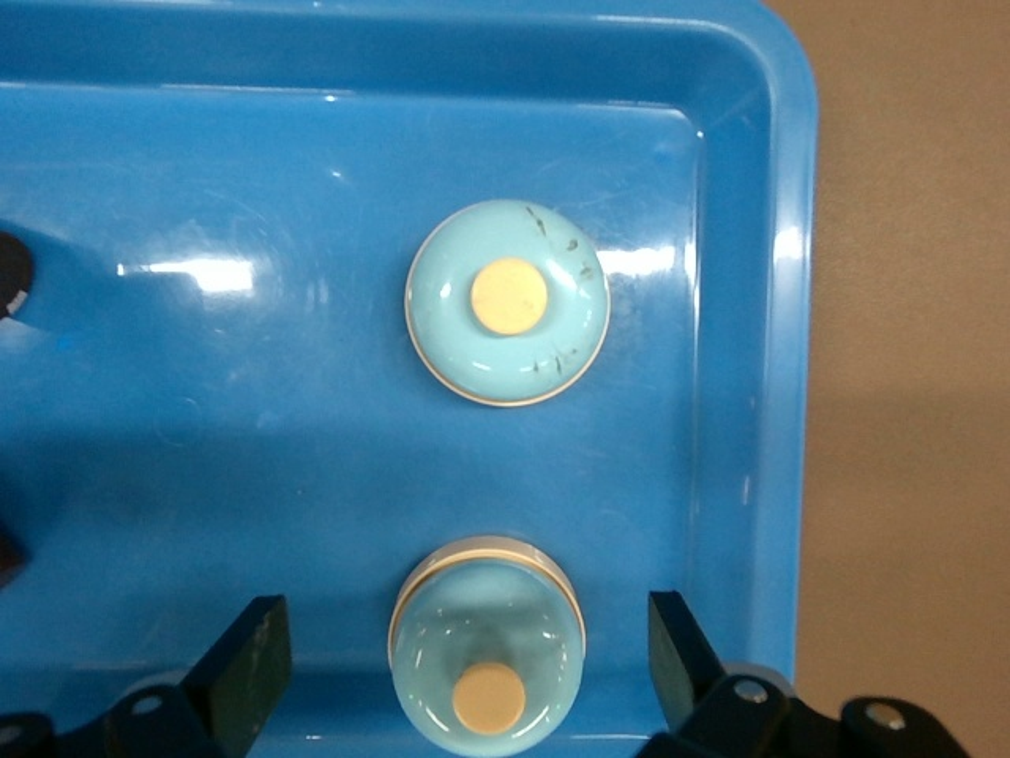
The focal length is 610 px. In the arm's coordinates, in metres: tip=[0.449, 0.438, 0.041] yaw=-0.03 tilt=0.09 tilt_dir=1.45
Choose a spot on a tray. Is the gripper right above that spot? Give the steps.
Tray: pixel (229, 174)
Spot straight below the gripper: (471, 582)
Gap right in the picture ~ -0.077 m
Gap up in the picture ~ 0.127 m
Picture right, in the arm's axes = (cos(yaw), sin(yaw)) = (cos(-0.03), sin(-0.03)) = (1.000, -0.030)
Picture up, in the arm's axes = (-sin(yaw), cos(yaw)) = (0.030, 1.000)
Move = gap right * picture right + gap up * picture up = -0.077 * (1.000, -0.030) + 0.127 * (0.030, 1.000) = (-0.073, 0.129) m
Target = tip + move = (0.449, 0.438) + (-0.073, 0.129) = (0.376, 0.567) m
Distance to move = sqrt((-0.073)**2 + 0.129**2) = 0.148 m
Lined up (within 0.02 m)? 0.148 >= 0.02, so no
